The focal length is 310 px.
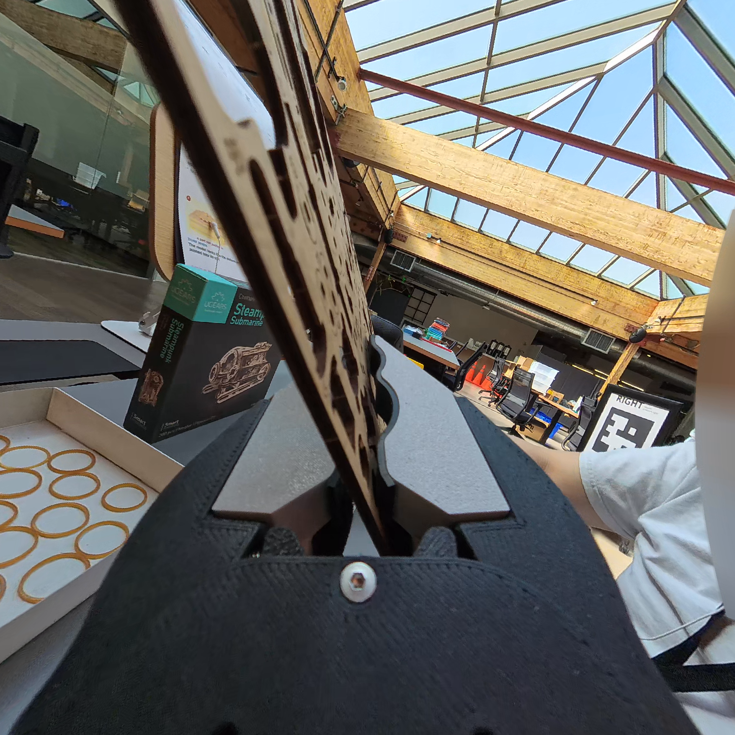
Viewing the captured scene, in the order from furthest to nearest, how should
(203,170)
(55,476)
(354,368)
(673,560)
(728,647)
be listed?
1. (673,560)
2. (728,647)
3. (55,476)
4. (354,368)
5. (203,170)

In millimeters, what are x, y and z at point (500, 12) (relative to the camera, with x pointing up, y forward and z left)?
(4313, 3750, -1617)

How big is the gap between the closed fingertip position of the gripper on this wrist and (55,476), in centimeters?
25.9

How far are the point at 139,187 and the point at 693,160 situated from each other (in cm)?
755.2

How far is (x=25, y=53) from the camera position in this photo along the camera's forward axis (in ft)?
9.29

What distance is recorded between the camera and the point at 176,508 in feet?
0.21

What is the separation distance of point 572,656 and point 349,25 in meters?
5.93

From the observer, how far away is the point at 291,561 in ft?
0.17

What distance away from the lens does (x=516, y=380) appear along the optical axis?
4169 mm

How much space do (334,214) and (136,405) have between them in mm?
298

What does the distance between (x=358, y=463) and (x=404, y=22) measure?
589.8 cm

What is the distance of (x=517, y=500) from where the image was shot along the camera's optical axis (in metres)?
0.07

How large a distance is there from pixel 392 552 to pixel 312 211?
0.09 m

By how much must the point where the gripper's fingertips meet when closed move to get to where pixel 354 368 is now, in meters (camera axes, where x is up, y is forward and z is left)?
(-0.015, -0.063, 0.003)

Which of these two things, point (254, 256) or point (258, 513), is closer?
point (254, 256)

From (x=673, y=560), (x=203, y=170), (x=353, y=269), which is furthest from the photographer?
(x=673, y=560)

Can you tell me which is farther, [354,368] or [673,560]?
[673,560]

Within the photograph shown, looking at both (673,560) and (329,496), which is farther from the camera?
(673,560)

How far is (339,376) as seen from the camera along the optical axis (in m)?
0.07

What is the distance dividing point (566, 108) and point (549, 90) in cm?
36.7

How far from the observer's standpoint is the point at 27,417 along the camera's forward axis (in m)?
0.26

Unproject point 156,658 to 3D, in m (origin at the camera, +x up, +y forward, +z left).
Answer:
(-0.040, 0.043, 0.029)

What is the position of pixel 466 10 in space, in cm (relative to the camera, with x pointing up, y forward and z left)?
(437.5, 378.3, -120.9)

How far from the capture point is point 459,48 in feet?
13.89

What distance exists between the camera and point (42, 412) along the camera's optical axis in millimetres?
265

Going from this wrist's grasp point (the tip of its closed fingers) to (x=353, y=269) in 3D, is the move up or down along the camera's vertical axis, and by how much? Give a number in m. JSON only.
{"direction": "up", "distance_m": 0.025}

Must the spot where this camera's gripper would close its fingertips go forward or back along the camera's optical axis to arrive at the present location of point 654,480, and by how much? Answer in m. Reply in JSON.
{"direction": "forward", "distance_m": 0.237}
